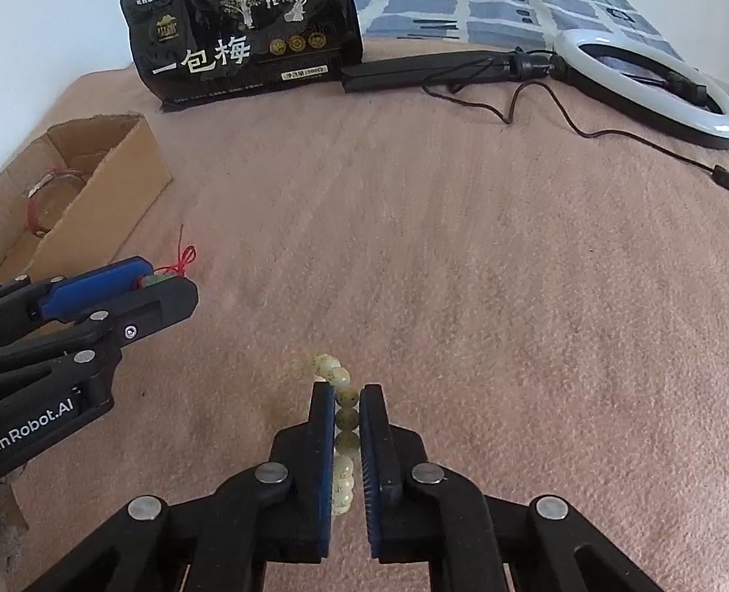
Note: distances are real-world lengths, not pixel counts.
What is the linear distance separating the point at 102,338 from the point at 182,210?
0.606 feet

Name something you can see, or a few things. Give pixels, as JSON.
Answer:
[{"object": "pale bead bracelet", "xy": [341, 422]}]

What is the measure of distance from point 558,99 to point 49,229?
487 mm

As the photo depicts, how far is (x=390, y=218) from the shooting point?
24.7 centimetres

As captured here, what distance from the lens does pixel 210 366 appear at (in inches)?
7.84

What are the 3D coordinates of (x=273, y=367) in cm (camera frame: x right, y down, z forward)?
(-4.5, 3.6, 19.6)

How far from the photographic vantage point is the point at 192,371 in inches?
7.80

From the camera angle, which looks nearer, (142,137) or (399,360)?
(399,360)

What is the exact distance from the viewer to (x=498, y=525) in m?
0.065

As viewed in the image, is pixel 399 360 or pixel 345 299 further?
pixel 345 299

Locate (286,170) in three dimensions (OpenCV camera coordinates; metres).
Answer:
(-0.057, -0.093, 0.287)

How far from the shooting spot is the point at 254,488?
7.0 cm

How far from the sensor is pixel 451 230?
0.776 feet

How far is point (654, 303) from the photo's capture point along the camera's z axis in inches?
7.55

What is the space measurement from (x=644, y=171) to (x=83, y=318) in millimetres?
367

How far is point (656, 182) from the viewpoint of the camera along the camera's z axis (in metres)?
0.249

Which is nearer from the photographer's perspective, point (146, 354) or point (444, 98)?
point (146, 354)

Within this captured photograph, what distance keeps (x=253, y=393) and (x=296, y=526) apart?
131 mm
